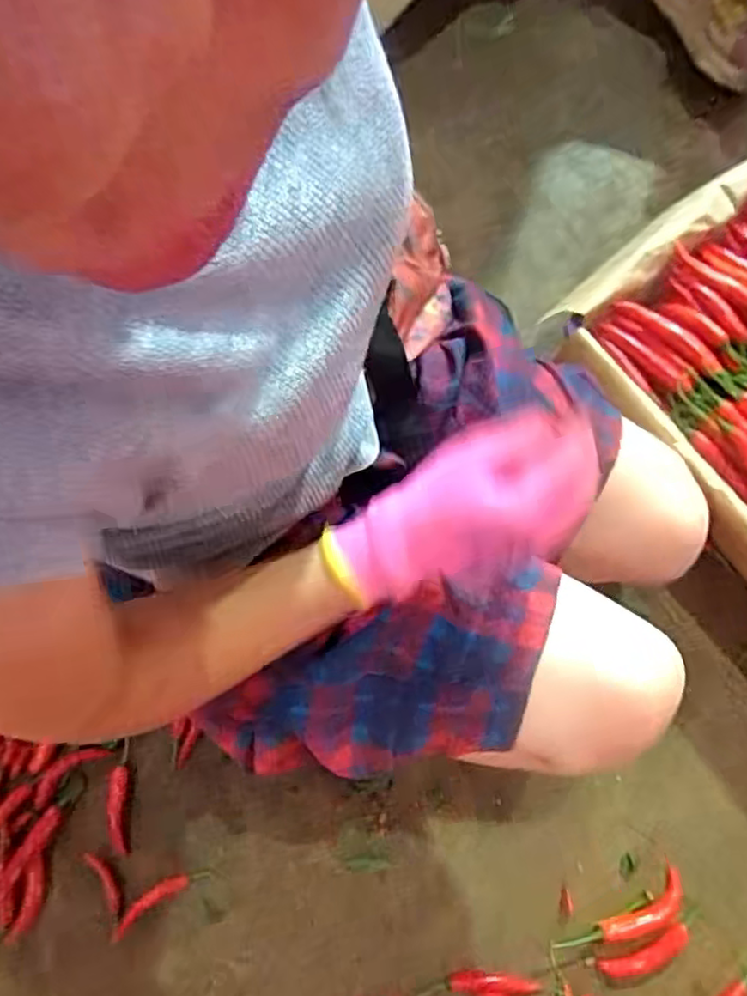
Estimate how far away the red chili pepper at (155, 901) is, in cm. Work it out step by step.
Edge pixels: (112, 936), (191, 877)
Real span ≈ 10.5 cm
Apparent span = √((191 − 112)² + (936 − 877)²) = 99 px
Focal length ≈ 670 px
Depth = focal length × real span / apparent span = 670 × 10.5 / 99 = 71.1 cm
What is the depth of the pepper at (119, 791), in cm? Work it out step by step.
Edge pixels: (124, 741), (120, 856)
Real span ≈ 12.8 cm
Apparent span = √((124 − 120)² + (856 − 741)²) = 115 px
Depth = focal length × real span / apparent span = 670 × 12.8 / 115 = 74.6 cm
